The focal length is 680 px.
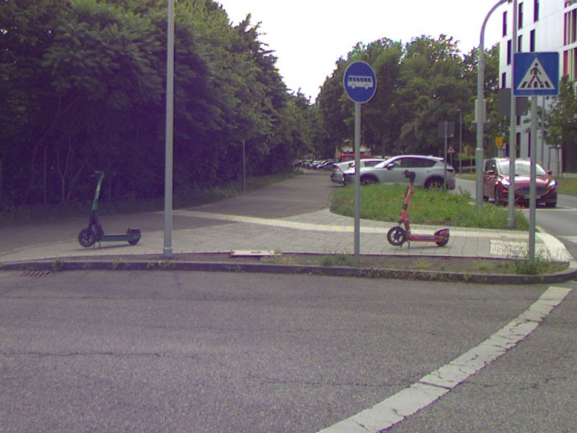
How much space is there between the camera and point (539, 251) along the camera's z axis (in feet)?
36.0

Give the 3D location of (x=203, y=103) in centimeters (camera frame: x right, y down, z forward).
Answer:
(-226, -290, 1807)

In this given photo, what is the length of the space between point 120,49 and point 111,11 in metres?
1.09

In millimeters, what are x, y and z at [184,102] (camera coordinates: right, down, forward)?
(-2706, -2837, 17512)

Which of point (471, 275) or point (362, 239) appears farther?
point (362, 239)

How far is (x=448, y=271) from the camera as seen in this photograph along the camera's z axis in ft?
31.5

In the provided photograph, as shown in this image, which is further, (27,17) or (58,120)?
(58,120)

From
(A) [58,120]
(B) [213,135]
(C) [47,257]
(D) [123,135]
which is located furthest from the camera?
(B) [213,135]

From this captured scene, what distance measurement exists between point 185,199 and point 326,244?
8425 mm

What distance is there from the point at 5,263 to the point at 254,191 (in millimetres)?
15446

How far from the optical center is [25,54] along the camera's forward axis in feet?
48.4

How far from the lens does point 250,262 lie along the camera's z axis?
395 inches

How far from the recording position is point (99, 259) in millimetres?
9937

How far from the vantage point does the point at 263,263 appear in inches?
394

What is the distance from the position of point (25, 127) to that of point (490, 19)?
1226cm

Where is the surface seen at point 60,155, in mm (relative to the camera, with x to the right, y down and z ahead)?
(-6603, -1663, 19010)

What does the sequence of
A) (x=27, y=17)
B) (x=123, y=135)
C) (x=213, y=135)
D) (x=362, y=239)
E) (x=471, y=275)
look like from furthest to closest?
(x=213, y=135) → (x=123, y=135) → (x=27, y=17) → (x=362, y=239) → (x=471, y=275)

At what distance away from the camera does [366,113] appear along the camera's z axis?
157ft

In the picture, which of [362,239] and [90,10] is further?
[90,10]

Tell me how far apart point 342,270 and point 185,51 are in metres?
9.43

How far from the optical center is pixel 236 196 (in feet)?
70.3

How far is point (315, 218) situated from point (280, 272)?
6218mm

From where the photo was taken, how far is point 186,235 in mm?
12742
